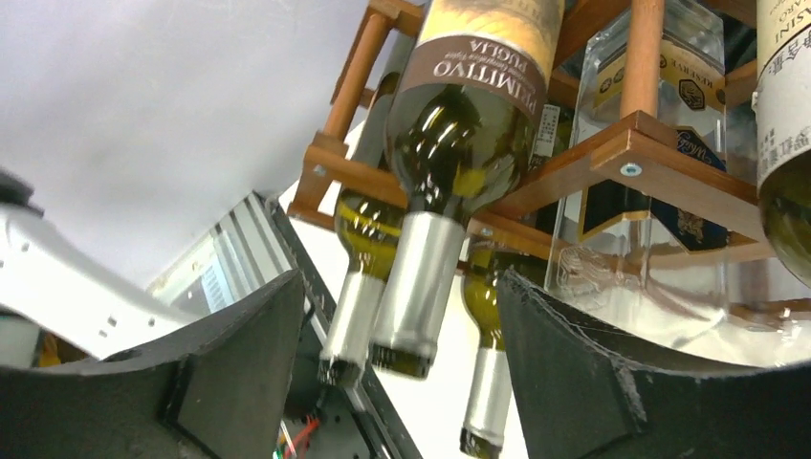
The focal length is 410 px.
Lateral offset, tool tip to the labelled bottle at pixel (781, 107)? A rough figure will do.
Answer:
Roughly 0.12 m right for the labelled bottle at pixel (781, 107).
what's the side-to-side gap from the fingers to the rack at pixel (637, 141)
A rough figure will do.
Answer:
Looks like 0.08 m right.
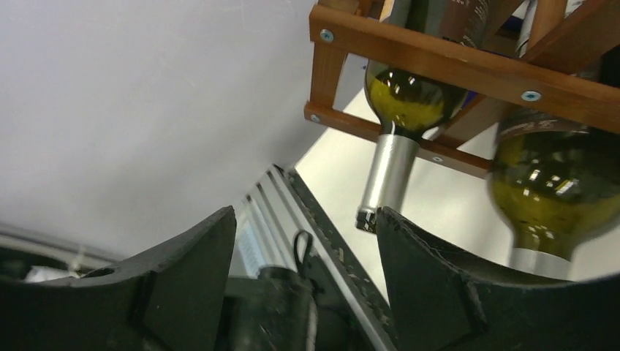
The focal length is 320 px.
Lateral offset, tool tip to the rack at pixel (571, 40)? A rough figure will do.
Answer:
Roughly 0.11 m right for the rack at pixel (571, 40).
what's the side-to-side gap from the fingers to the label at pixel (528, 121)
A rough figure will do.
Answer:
Looks like 0.13 m right.
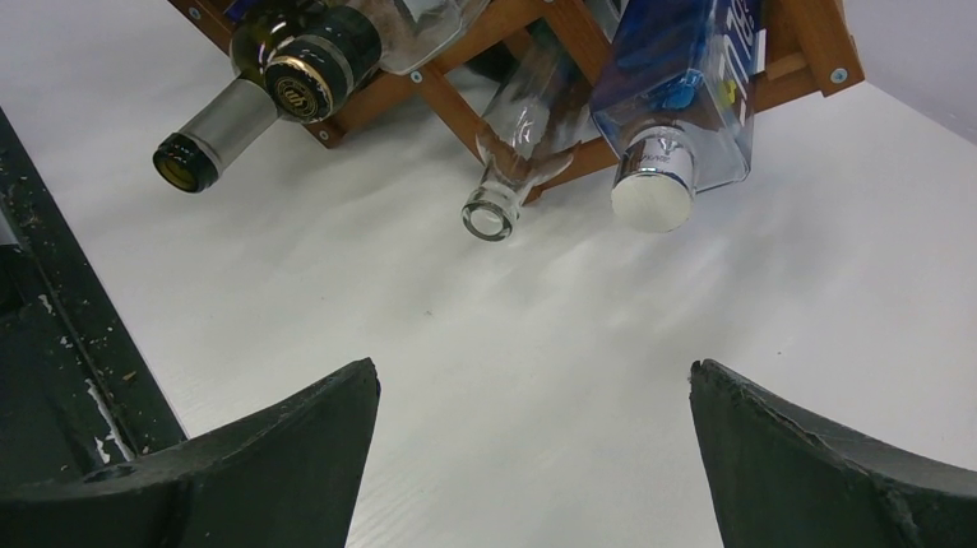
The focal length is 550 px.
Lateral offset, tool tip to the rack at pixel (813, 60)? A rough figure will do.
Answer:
Roughly 0.14 m right for the rack at pixel (813, 60).
